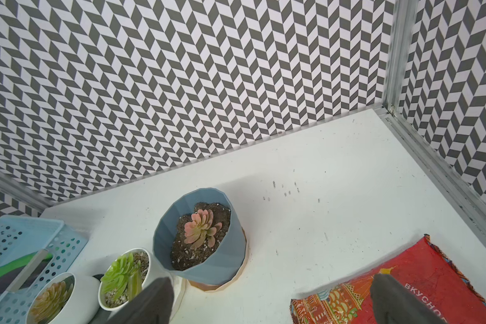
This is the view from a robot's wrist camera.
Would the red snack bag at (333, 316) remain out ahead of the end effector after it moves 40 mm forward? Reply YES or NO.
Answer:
YES
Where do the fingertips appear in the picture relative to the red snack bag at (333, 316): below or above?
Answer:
above
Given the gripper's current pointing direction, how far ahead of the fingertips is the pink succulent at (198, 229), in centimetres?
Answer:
18.4 cm
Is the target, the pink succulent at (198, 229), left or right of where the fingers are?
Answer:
left
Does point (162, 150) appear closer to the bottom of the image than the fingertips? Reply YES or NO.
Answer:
NO
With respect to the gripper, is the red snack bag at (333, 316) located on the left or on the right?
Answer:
right
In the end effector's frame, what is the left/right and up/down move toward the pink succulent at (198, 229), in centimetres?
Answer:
9.2 cm left and 14.5 cm down
